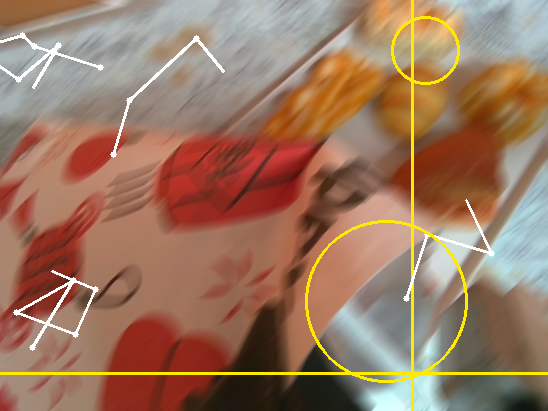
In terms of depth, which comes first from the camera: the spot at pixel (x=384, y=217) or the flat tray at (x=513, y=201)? the spot at pixel (x=384, y=217)
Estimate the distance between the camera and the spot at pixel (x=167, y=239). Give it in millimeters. 155mm
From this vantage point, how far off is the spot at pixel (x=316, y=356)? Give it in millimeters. 64mm
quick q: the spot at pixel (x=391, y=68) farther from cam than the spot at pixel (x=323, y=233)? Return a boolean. true
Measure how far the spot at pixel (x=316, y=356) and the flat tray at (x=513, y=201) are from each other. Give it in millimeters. 382mm
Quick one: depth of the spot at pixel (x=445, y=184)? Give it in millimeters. 314mm
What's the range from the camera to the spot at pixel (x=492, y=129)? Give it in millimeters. 355mm
